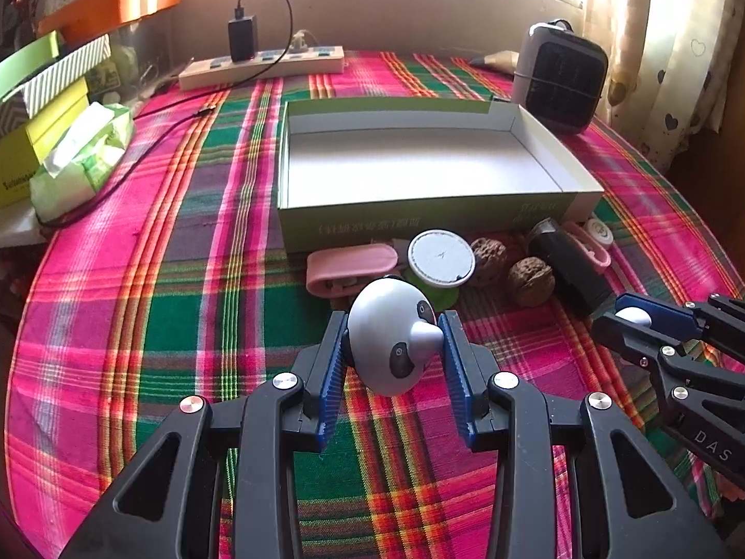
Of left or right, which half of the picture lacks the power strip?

right

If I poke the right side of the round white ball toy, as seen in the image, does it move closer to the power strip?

yes

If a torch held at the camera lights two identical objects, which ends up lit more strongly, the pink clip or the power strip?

the pink clip

